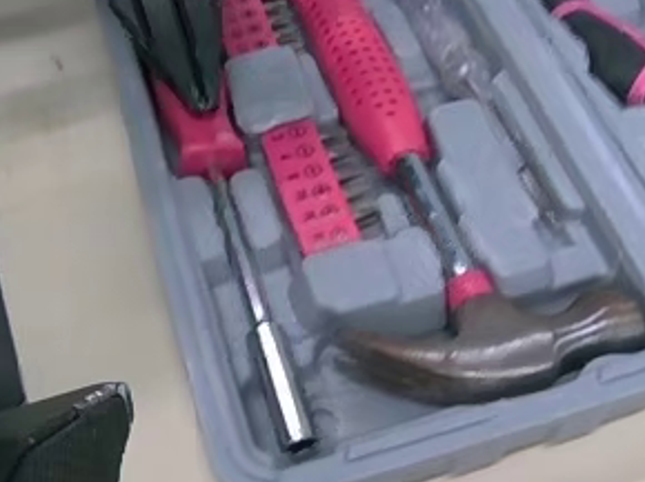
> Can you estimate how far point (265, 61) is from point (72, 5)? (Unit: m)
0.087 metres
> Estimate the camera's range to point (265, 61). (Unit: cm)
27.2 centimetres
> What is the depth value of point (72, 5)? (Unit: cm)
31.6 centimetres
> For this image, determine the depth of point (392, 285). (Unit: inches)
8.7 inches
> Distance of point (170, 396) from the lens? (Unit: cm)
22.0 centimetres
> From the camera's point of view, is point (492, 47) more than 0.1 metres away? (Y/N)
Y
